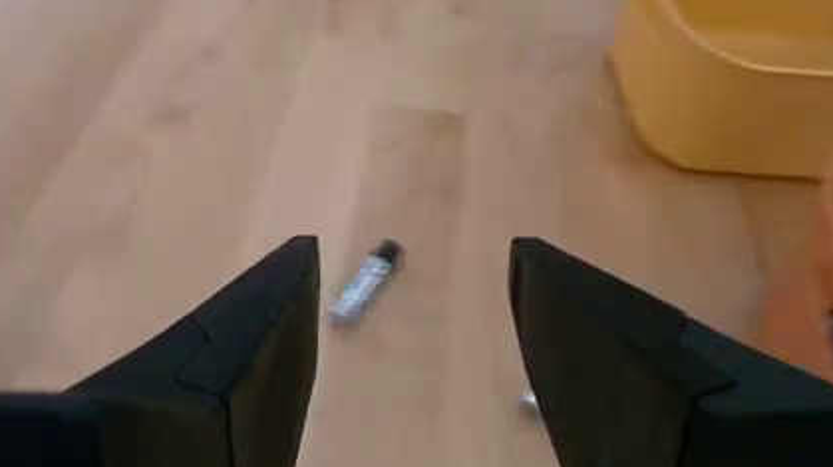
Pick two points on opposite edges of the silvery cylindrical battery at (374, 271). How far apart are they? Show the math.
Real span ~ 4.2 cm
Edges: (338, 321), (396, 242)
Span in the image = sqrt((396 - 338)**2 + (321 - 242)**2) = 98 px
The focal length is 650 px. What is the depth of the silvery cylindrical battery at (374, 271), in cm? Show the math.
Distance from the camera = focal length * real span / span in the image = 650 * 4.2 / 98 = 27.9 cm
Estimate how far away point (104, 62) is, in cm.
35.9
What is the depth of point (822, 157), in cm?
31.1
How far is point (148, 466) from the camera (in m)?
0.04
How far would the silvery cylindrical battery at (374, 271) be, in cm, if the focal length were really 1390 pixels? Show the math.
Distance from the camera = focal length * real span / span in the image = 1390 * 4.2 / 98 = 59.6 cm
